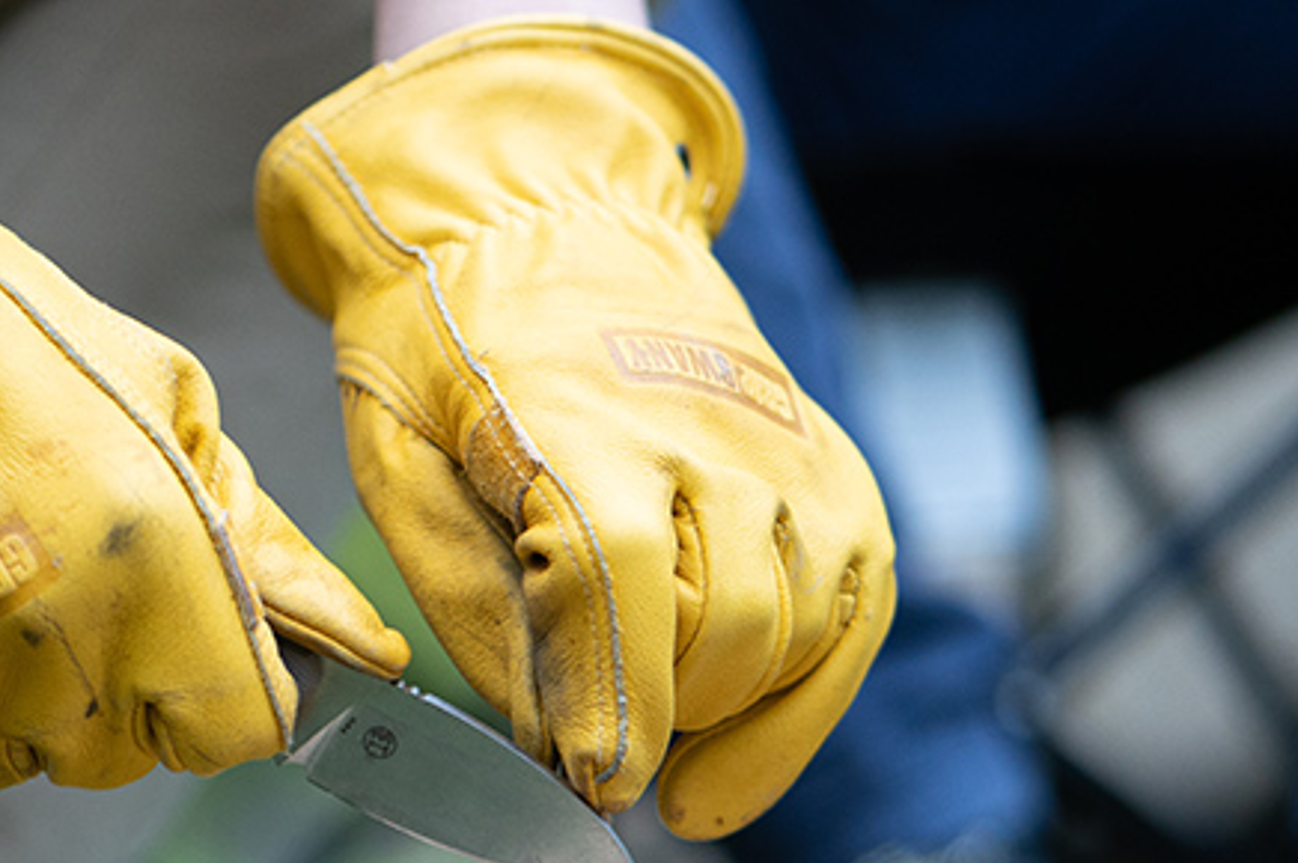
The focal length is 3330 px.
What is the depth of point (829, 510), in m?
0.753
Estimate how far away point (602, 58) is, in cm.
77.8
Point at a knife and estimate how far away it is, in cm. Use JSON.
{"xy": [445, 778], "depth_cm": 71.7}
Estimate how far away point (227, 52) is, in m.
0.978
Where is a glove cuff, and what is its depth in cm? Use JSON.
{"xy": [495, 147], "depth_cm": 76.2}
